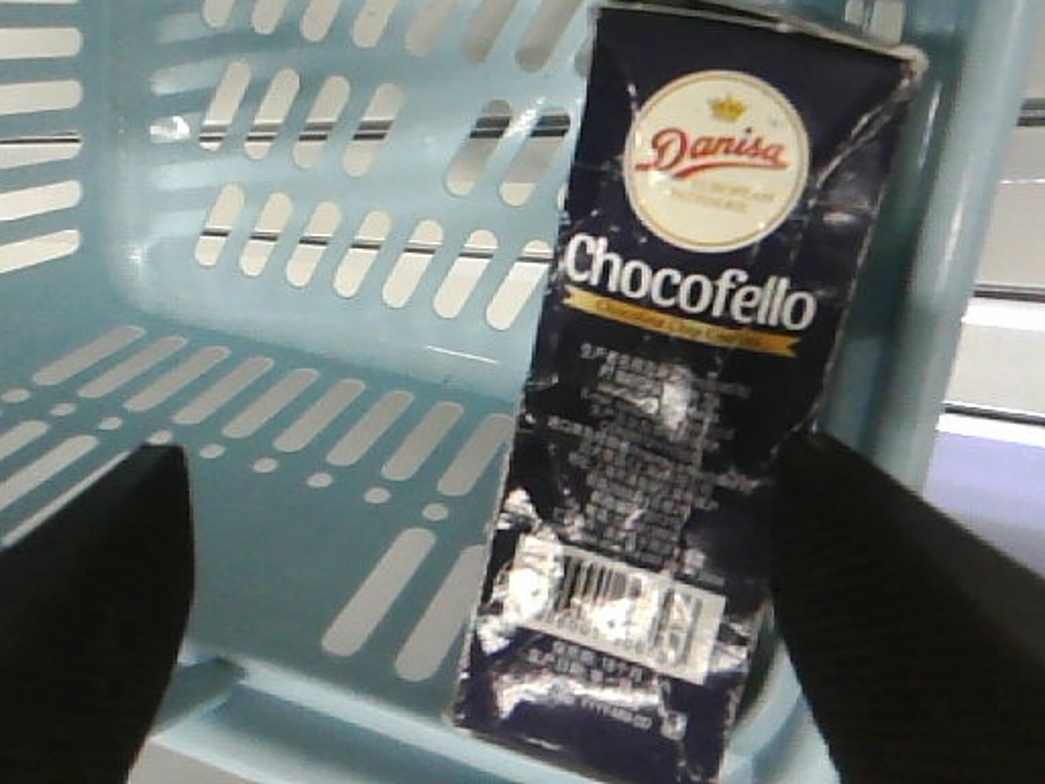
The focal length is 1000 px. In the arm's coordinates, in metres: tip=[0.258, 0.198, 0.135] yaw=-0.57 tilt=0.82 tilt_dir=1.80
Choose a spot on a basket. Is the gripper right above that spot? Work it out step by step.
Basket: pixel (202, 106)
Spot straight below the gripper: (598, 506)
Error right in the image ≈ -0.191 m
Error up in the image ≈ 0.116 m
Image right, in the arm's axes = (cos(yaw), sin(yaw)) = (cos(-0.57), sin(-0.57)) = (0.842, -0.540)
Image up, in the arm's axes = (-sin(yaw), cos(yaw)) = (0.540, 0.842)
Move = error right × image right + error up × image up = -0.191 × (0.842, -0.540) + 0.116 × (0.540, 0.842) = (-0.098, 0.201) m
Target = tip + move = (0.258, 0.198) + (-0.098, 0.201) = (0.160, 0.399) m
Distance to move = √((-0.098)² + 0.201²) = 0.224 m
Lined up (within 0.02 m)? 0.224 ≥ 0.02, so no
